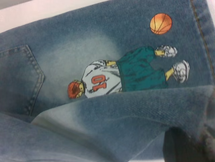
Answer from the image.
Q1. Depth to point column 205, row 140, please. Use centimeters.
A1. Around 11.8 cm.

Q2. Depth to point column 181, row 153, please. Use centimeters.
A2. Around 9.4 cm.

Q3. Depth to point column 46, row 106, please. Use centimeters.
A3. Around 31.6 cm.

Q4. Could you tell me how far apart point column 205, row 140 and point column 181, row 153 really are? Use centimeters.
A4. Around 3.3 cm.

